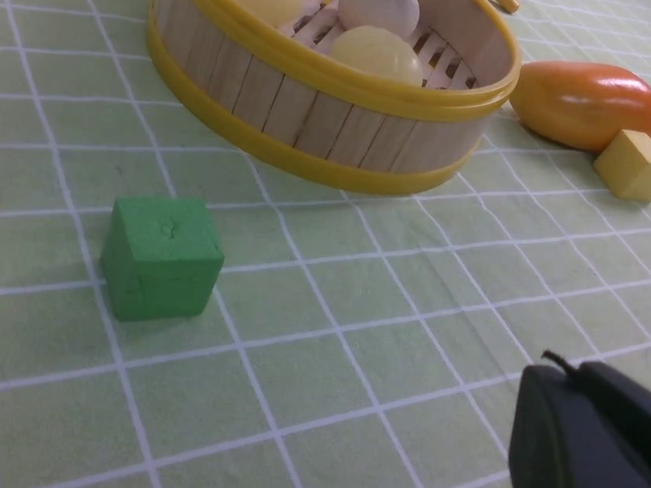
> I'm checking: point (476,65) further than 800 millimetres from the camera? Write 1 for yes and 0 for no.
0
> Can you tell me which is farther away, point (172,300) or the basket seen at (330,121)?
basket seen at (330,121)
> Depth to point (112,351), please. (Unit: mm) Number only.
251
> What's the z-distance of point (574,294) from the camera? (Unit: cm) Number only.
39.3
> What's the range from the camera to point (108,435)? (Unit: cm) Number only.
22.9
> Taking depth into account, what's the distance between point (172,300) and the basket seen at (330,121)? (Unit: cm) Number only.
13.1
